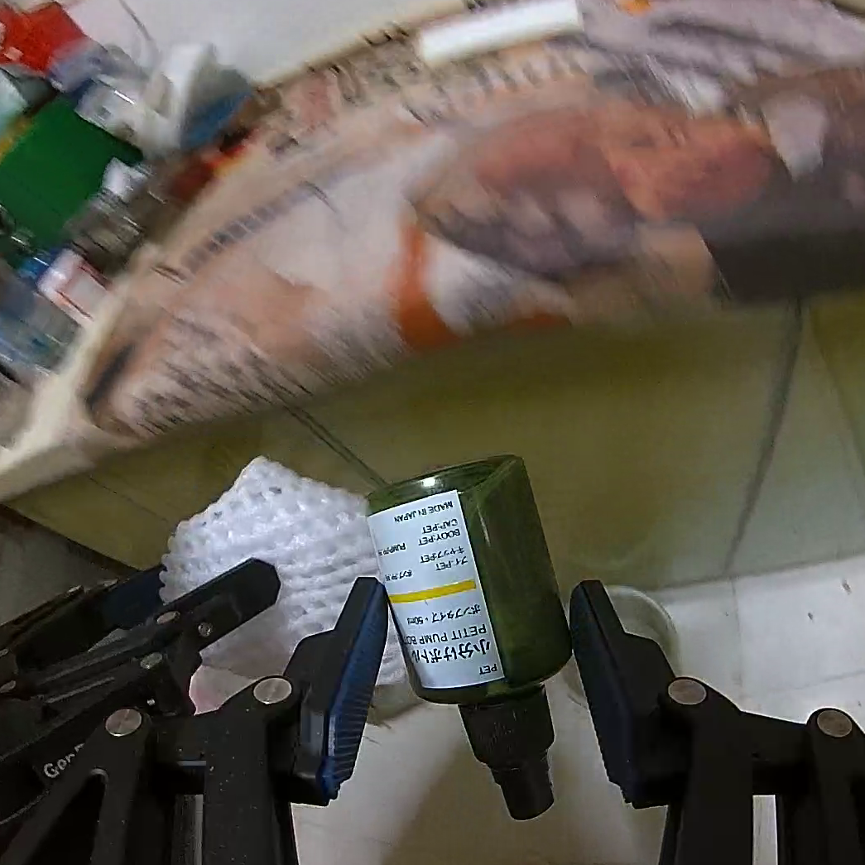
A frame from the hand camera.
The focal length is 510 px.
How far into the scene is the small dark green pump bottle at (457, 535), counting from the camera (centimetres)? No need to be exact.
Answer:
Somewhere near 10 centimetres.
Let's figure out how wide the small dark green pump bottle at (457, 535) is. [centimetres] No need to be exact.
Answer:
4 centimetres, roughly.
